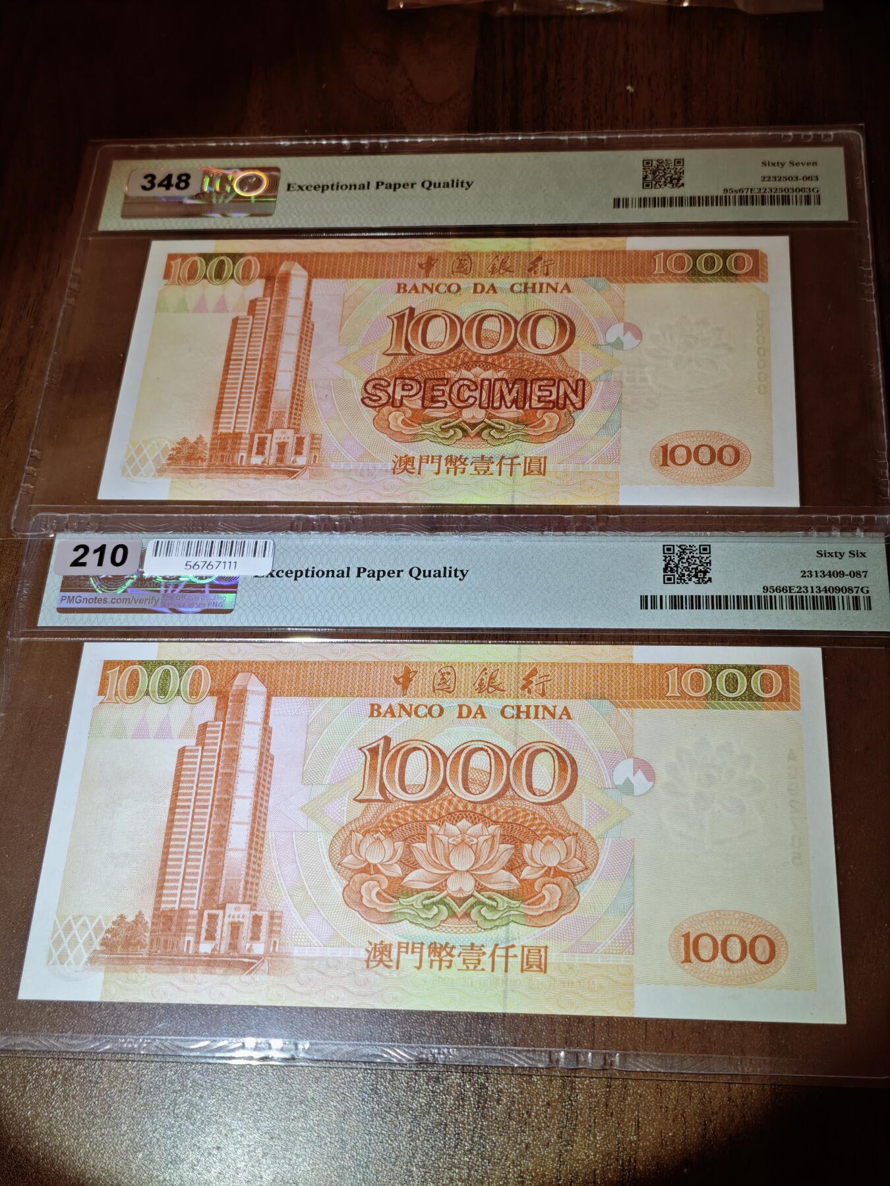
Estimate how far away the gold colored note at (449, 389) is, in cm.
41.7
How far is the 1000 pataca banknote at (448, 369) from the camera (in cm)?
41.7
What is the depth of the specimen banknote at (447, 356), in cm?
41.7
